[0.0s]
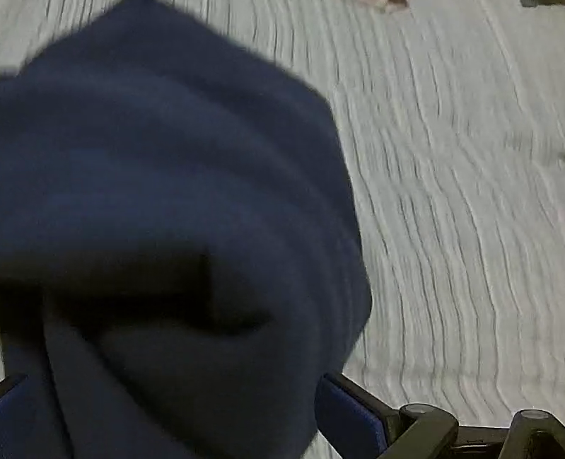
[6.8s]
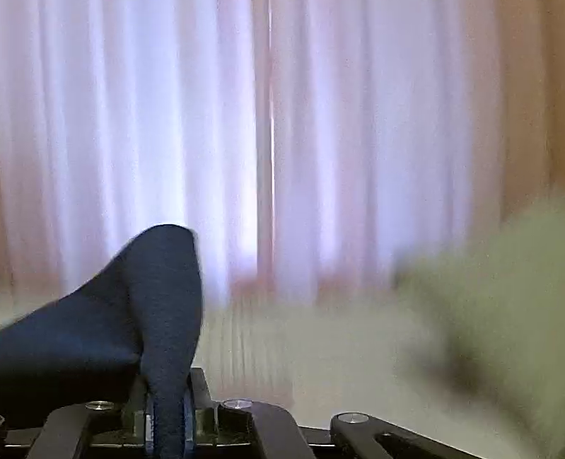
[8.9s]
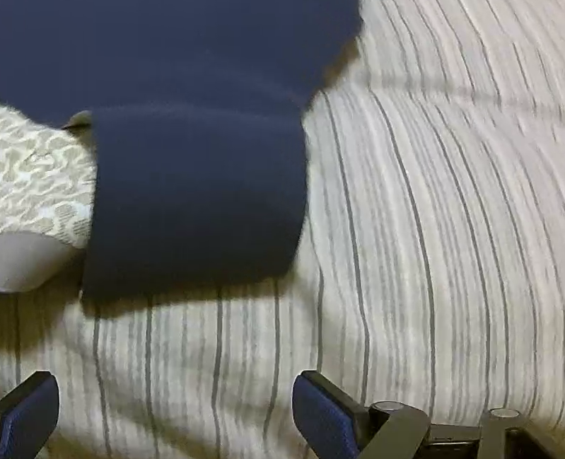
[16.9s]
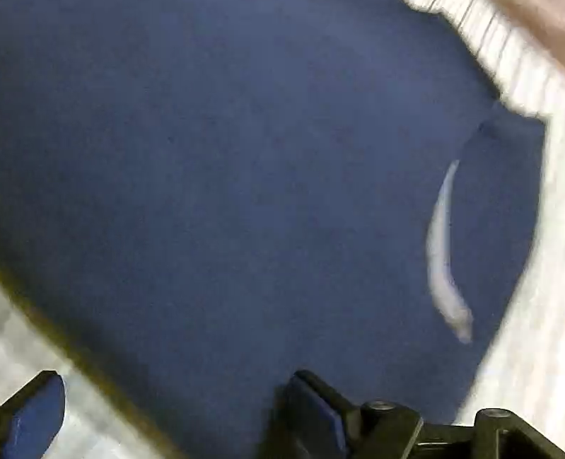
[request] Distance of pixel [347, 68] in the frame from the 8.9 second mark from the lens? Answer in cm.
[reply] 32.6 centimeters
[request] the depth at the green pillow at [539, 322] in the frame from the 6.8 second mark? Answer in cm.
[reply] 72.0 centimeters
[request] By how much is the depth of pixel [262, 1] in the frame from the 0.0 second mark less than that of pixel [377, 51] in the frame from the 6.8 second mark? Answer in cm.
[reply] 84.6 centimeters
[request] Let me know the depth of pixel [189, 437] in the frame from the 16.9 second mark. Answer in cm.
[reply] 16.7 centimeters
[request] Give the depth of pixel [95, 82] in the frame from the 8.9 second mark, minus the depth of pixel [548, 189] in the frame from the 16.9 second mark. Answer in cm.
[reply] -6.7 centimeters
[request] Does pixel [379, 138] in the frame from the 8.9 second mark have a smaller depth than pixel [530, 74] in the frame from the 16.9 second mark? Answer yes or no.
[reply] yes
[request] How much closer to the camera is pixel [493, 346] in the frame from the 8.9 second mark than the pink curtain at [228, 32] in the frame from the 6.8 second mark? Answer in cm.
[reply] 109.2 centimeters
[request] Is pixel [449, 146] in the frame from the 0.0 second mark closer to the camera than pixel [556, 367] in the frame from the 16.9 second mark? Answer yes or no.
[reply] no
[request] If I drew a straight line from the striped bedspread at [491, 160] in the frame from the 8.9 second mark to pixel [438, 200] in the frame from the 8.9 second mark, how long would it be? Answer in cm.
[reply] 6.1 centimeters
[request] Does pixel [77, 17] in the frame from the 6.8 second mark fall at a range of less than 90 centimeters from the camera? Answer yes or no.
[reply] no
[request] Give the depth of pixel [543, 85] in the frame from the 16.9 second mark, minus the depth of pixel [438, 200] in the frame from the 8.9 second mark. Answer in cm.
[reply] 11.7 centimeters
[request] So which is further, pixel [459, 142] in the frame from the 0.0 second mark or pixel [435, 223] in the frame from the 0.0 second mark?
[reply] pixel [459, 142] in the frame from the 0.0 second mark
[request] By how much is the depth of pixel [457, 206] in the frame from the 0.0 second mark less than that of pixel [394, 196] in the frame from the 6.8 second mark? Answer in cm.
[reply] 96.0 centimeters
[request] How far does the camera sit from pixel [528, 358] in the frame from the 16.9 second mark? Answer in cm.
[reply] 26.5 centimeters
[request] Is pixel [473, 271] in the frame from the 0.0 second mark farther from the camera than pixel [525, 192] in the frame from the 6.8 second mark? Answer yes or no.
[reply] no
